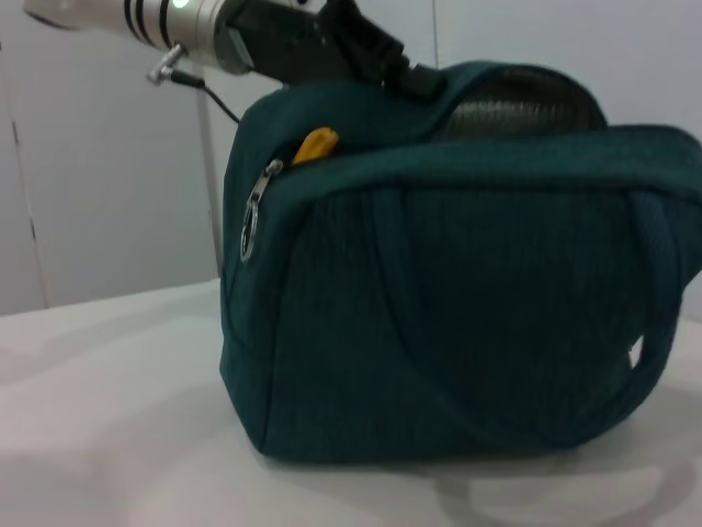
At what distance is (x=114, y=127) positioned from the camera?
122.8 centimetres

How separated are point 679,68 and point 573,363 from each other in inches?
11.16

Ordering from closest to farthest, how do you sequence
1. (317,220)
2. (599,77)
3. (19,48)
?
(317,220) → (599,77) → (19,48)

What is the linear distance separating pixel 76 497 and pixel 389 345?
0.192 m

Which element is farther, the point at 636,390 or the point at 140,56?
the point at 140,56

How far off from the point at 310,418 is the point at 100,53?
42.39 inches

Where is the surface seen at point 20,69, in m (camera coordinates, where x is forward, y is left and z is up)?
(1.156, 0.583, 0.338)

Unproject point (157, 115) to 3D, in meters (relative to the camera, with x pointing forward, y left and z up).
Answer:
(1.258, 0.378, 0.282)

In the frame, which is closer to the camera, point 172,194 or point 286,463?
point 286,463

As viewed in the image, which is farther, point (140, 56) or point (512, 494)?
point (140, 56)

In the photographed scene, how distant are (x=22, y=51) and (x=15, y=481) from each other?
3.284 ft

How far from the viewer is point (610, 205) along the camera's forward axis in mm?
301

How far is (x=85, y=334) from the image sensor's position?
61.6cm

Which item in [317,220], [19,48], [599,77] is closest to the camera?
[317,220]

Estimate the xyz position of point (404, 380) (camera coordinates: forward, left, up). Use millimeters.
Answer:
(340, -24, -59)

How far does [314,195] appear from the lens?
0.979 ft

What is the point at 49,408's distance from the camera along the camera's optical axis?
465 mm

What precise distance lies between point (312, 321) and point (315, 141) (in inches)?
3.66

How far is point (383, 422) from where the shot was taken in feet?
1.164

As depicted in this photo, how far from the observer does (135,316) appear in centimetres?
66.0

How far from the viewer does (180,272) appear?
1300 mm

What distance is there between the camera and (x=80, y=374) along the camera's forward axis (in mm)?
522

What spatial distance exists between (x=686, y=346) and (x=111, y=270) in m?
1.026
